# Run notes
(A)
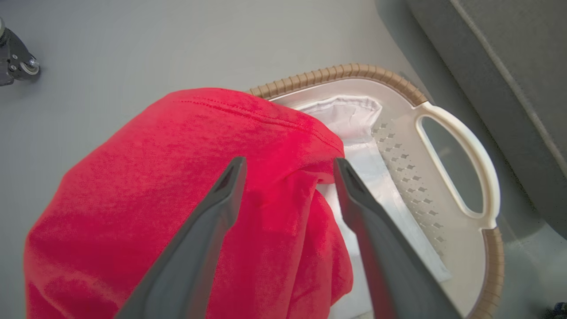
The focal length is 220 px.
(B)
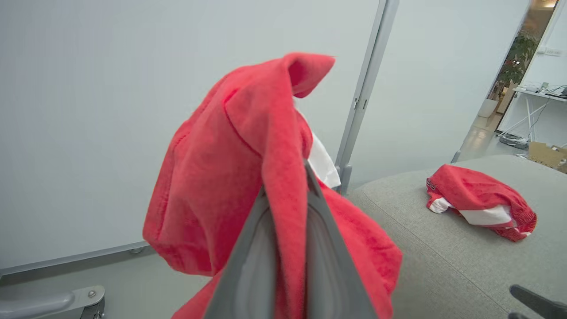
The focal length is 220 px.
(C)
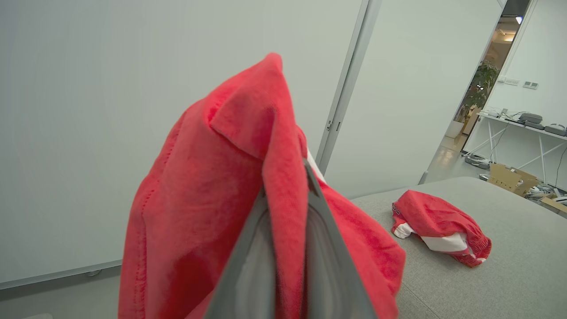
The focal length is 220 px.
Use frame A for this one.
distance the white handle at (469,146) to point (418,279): 15 cm
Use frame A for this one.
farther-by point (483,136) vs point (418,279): 31 cm
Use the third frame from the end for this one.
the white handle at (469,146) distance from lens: 16 cm
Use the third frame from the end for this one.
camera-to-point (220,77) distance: 33 cm
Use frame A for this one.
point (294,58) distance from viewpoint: 35 cm
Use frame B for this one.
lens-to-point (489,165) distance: 72 cm
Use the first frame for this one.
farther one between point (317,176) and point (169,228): Point (317,176)
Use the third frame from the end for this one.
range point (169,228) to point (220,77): 25 cm
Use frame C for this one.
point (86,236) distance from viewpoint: 49 cm
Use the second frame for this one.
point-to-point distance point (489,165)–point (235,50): 90 cm
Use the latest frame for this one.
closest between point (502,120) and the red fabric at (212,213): The red fabric at (212,213)
